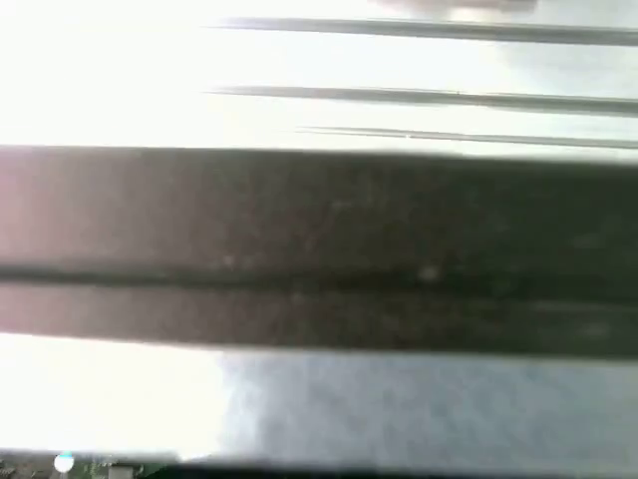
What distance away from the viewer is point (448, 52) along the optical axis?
0.683ft

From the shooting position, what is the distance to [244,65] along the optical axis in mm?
209

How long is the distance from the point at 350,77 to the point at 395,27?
37 millimetres

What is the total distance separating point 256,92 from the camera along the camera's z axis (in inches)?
8.20

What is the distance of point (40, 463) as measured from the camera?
0.16 m

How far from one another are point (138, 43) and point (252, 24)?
6.3 cm

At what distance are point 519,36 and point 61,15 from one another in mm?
249

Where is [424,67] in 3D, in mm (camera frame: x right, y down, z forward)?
(56, -93, 207)

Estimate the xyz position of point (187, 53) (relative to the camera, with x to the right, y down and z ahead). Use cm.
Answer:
(-6.9, -10.2, 21.1)

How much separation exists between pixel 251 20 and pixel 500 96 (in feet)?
0.45

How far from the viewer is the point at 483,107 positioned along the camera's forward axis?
0.21 metres

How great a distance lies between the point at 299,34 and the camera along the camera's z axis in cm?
21.0

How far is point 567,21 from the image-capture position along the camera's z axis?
208mm

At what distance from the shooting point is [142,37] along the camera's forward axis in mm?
211

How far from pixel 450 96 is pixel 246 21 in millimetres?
116

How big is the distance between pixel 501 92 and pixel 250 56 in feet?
0.44

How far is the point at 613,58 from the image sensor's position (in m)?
0.21

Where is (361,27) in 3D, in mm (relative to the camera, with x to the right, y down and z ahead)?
(24, -115, 210)
